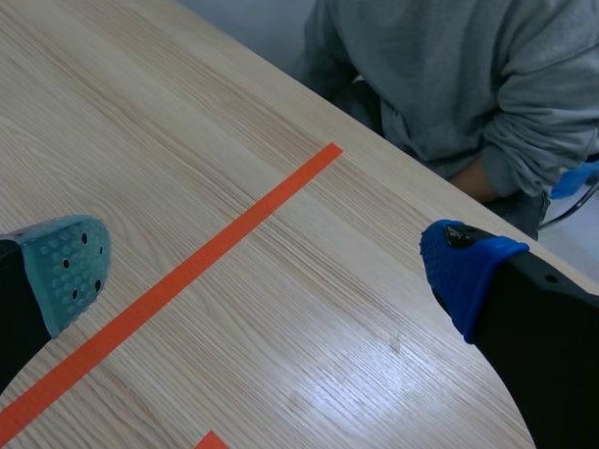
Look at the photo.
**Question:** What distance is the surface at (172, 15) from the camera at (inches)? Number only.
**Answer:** 22.4

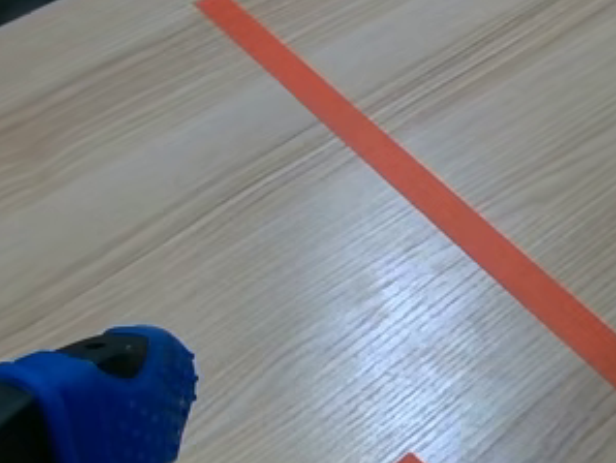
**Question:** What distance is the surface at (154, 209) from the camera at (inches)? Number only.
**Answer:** 16.7

